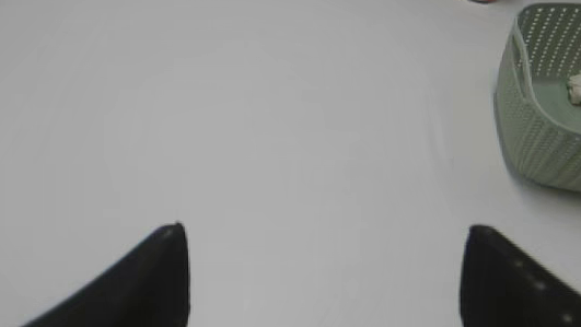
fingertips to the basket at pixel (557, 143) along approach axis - 26.3 centimeters
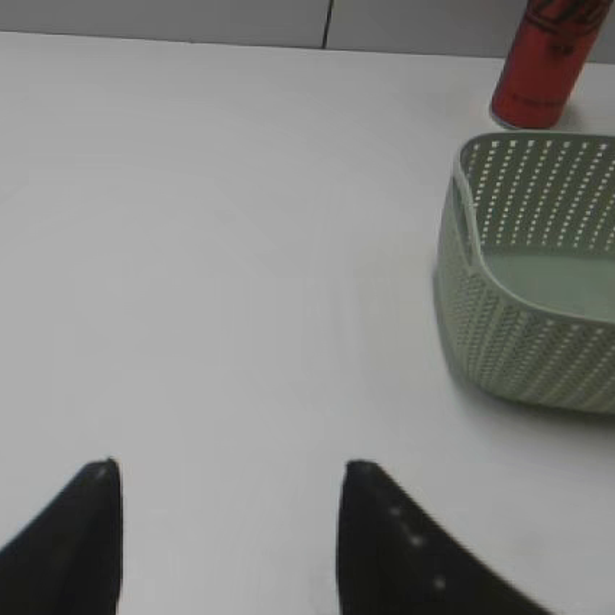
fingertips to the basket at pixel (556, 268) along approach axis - 36.7 centimeters
